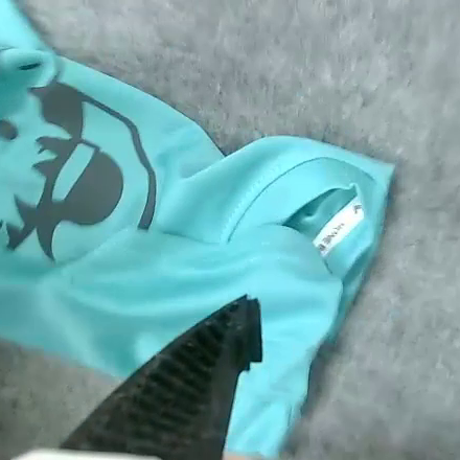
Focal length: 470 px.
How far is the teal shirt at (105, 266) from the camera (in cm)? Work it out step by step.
Real size ≈ 13.7 cm
Endpoints: (67, 356), (174, 110)
Size in the image = √((174 − 67)² + (356 − 110)²) = 268 px
Distance = focal length × real size ÷ size in the image = 470 × 13.7 ÷ 268 = 24.0 cm
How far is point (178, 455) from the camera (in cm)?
8.0
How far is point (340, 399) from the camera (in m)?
0.26
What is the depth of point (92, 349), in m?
0.24
